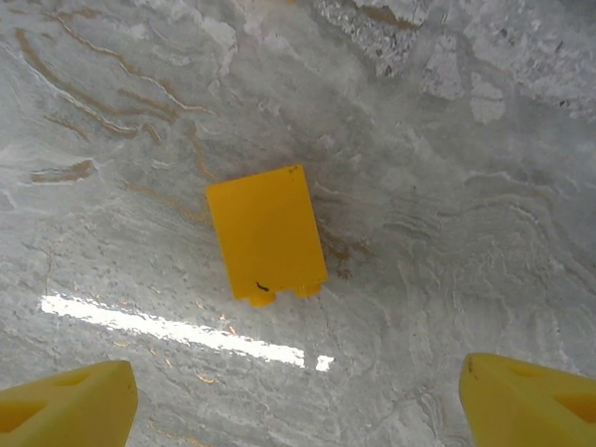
closer one (the orange brick at (265,232), pixel (408,401)) = orange brick at (265,232)
closer one (pixel (471,71), pixel (228,432)) = pixel (471,71)
measured distance pixel (228,432) to the orange brick at (265,232) (m) = 0.084
pixel (231,416) depth estimate (m) = 0.148
sensor-to-pixel (113,58) distance (m) = 0.132
viewer distance to pixel (448,80) (m) = 0.130
viewer distance to pixel (177,92) (m) = 0.133
